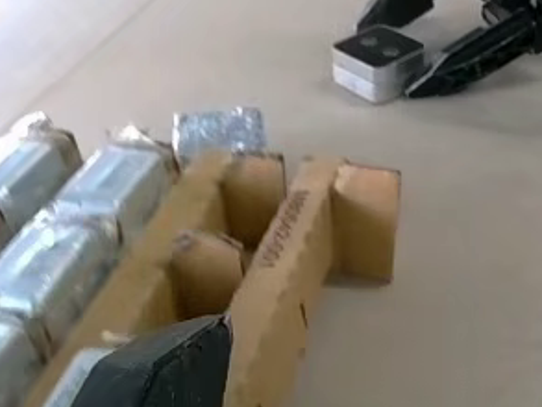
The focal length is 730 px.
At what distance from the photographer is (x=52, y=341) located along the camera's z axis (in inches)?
8.97

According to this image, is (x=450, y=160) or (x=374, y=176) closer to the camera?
(x=374, y=176)

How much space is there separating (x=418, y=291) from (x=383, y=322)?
0.070ft

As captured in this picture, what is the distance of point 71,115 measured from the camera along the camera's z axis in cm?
40.8

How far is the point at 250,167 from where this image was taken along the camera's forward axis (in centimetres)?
28.7

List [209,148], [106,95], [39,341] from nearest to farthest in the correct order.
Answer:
[39,341]
[209,148]
[106,95]

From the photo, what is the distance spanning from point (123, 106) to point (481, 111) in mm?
189

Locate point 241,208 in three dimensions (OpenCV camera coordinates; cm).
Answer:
(-1.1, 0.2, 29.0)

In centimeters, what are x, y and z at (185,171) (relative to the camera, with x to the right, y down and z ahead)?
(-3.2, -1.2, 29.8)

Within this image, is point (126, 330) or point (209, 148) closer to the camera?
point (126, 330)

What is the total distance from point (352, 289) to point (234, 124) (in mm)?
104

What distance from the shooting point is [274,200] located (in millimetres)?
285

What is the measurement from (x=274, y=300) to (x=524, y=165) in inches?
6.29

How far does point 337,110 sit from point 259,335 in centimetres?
18.9

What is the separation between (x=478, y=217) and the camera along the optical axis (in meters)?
0.30

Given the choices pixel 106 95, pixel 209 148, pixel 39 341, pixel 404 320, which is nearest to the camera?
pixel 39 341

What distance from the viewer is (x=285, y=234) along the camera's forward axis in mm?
259

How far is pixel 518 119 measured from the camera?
1.183 feet

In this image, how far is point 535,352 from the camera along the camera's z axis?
0.24 meters

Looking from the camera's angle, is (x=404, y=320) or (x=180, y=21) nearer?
(x=404, y=320)

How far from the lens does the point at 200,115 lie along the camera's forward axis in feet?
1.15

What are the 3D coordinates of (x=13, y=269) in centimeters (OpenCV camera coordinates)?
(-8.0, 2.1, 24.3)

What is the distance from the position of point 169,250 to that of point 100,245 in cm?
2.2
